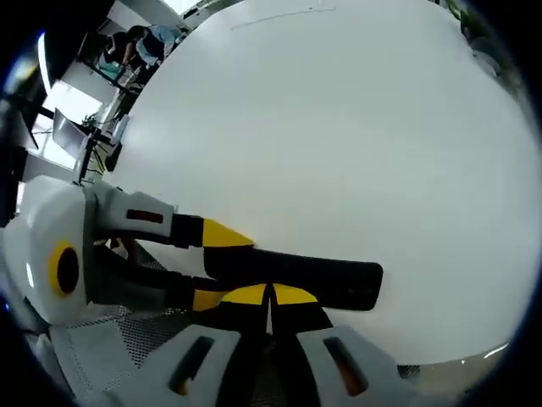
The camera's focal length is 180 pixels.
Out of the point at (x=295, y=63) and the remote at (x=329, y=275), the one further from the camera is the point at (x=295, y=63).
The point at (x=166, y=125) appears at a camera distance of 28 centimetres.
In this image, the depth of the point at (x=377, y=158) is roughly 13 centimetres.
